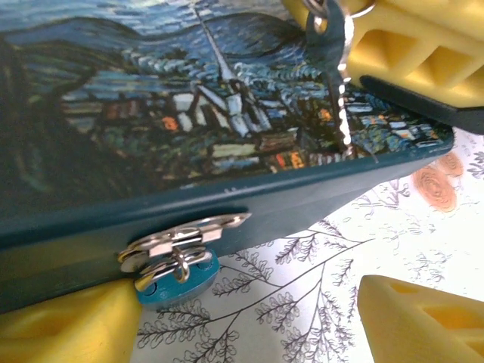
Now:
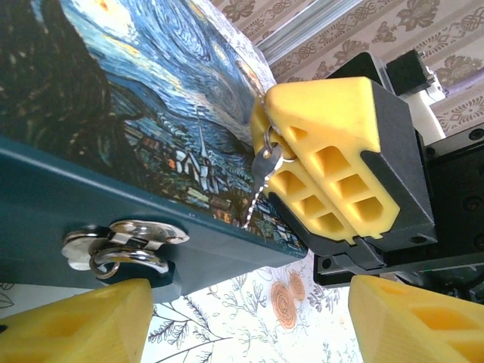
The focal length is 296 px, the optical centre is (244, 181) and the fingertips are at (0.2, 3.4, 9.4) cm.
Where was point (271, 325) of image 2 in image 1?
[423, 214]
